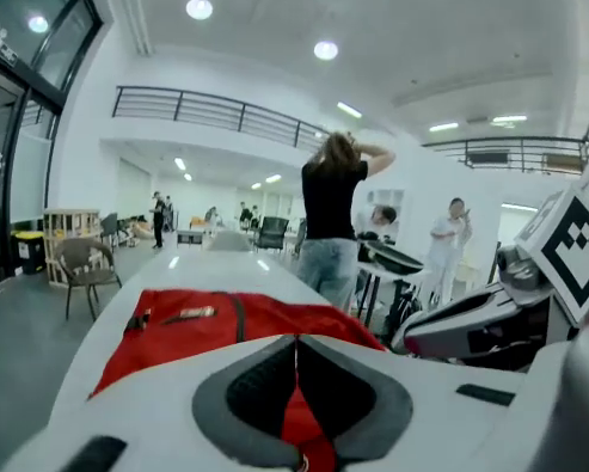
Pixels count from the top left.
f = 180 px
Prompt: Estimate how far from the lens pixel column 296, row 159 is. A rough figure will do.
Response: Its depth is about 459 cm.

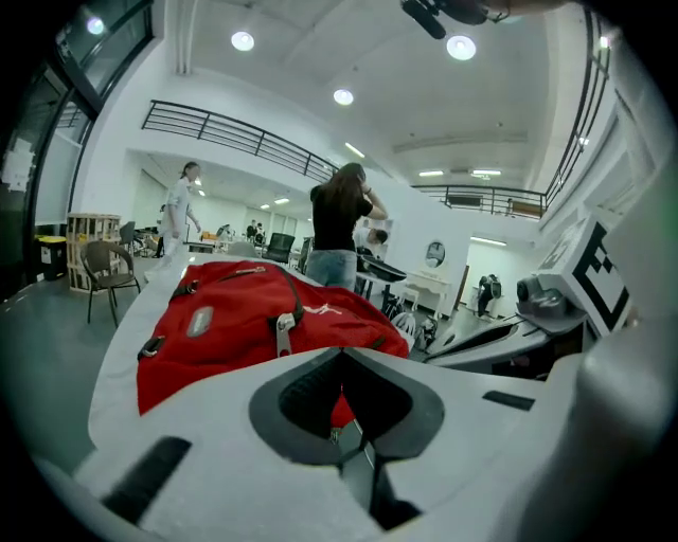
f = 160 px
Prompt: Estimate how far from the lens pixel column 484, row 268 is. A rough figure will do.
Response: Its depth is about 391 cm.

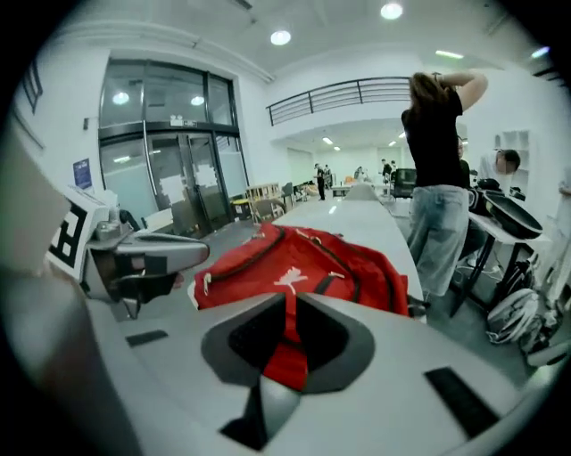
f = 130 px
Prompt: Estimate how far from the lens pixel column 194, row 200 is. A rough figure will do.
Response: Its depth is about 270 cm.

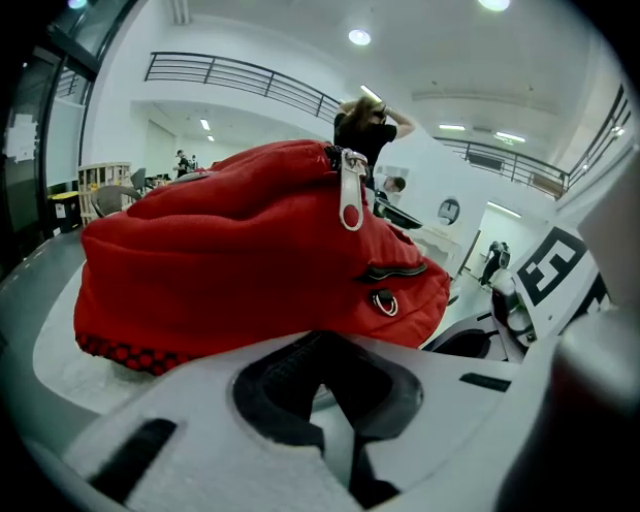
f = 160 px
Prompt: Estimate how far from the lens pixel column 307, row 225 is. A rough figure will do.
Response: Its depth is about 6 cm.

